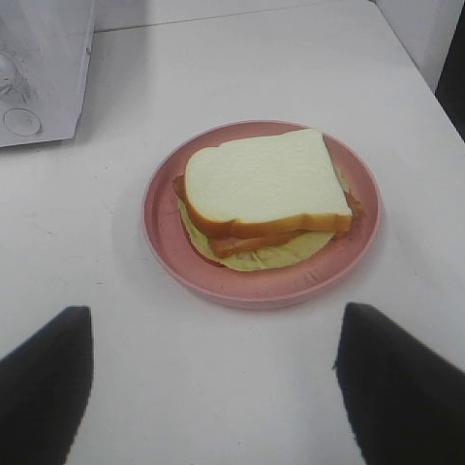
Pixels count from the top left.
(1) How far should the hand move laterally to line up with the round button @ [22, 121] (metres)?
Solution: Left: 0.188 metres.
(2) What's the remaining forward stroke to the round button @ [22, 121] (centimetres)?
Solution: ~40.2 centimetres.
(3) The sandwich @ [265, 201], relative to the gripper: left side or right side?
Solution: Right.
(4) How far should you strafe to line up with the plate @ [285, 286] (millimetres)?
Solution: Right: 62 millimetres.
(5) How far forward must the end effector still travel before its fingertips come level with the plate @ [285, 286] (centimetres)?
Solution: ~24.3 centimetres.
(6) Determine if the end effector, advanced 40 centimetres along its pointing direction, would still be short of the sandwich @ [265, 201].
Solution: No.
